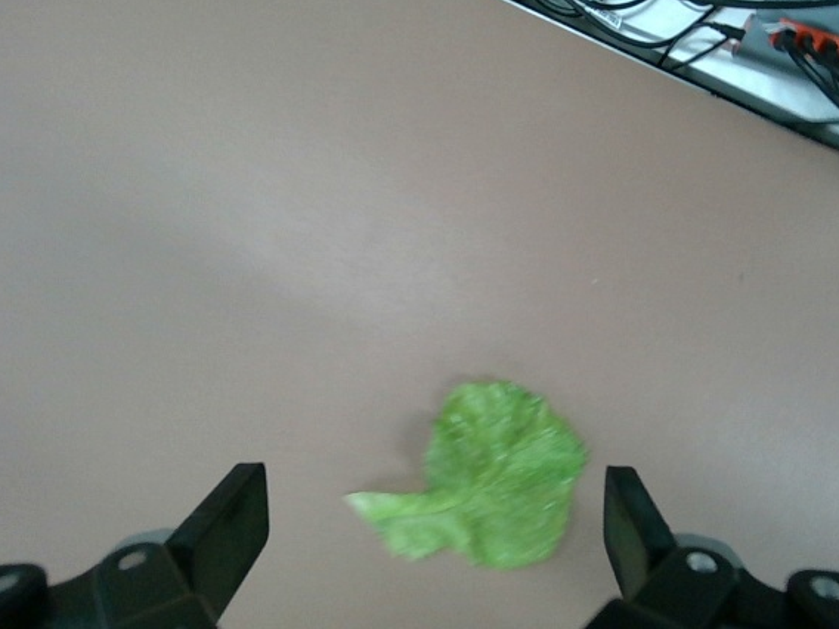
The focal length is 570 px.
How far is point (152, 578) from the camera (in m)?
0.101
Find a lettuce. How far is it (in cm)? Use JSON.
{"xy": [488, 487], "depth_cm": 40.8}
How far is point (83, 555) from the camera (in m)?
0.426
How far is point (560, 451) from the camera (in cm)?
40.8
